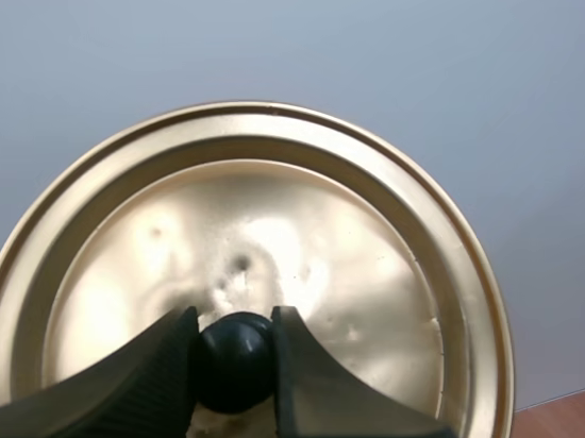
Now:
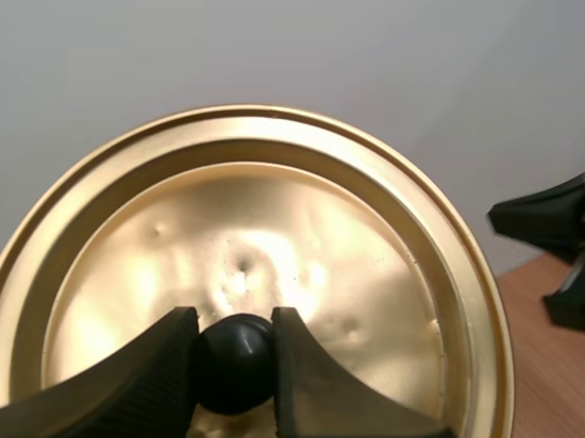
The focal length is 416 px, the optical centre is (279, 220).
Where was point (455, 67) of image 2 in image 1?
[555, 167]
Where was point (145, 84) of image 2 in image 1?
hidden
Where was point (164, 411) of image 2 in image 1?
on the gripper
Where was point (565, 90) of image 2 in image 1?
out of view
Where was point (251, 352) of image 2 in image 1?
moved
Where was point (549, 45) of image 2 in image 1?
out of view
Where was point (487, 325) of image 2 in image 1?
moved
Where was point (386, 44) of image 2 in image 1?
[484, 138]
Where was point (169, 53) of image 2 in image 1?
hidden
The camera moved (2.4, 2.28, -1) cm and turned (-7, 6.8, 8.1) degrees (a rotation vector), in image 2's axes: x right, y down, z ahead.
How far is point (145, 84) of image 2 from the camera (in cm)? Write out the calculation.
Same point in image 1: hidden, so can't triangulate
Depth ≈ 32.2 cm
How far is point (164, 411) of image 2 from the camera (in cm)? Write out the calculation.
Same point in image 1: it moves with the camera, so can't triangulate
Depth ≈ 9.3 cm
